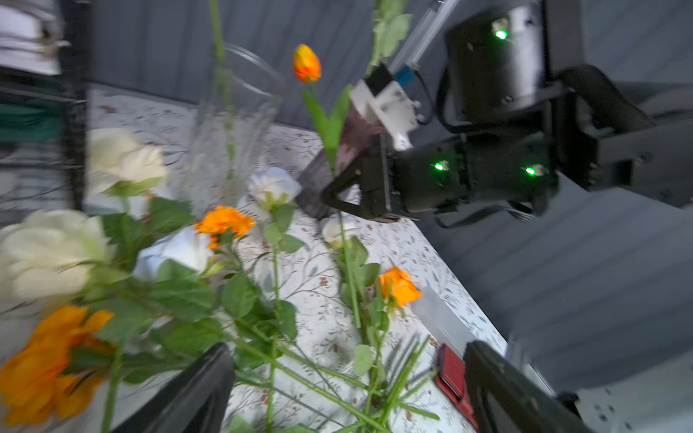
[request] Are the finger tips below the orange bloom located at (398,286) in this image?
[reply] yes
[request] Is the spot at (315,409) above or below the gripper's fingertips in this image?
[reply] below
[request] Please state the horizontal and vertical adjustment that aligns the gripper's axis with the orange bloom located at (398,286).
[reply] 8.7 centimetres right; 19.0 centimetres down
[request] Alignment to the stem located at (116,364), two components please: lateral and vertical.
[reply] 17.6 centimetres left; 9.1 centimetres down
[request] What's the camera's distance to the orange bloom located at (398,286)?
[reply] approx. 40.2 centimetres
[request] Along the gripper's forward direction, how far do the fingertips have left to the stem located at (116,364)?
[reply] approx. 5.6 centimetres
